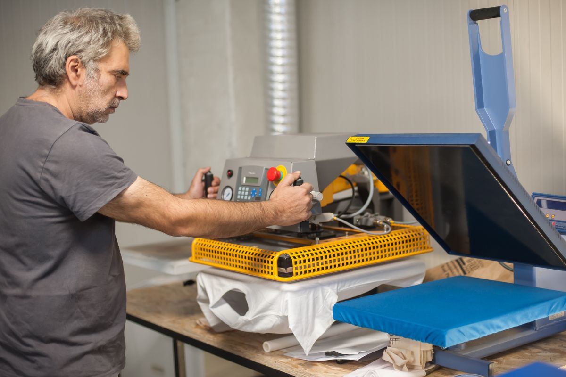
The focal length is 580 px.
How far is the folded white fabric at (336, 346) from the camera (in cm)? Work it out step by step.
Endpoints: (302, 359), (387, 334)
Real span ~ 24.3 cm
Span in the image = sqrt((387 - 302)**2 + (359 - 334)**2) = 89 px
Distance from the camera = focal length * real span / span in the image = 580 * 24.3 / 89 = 158.4 cm
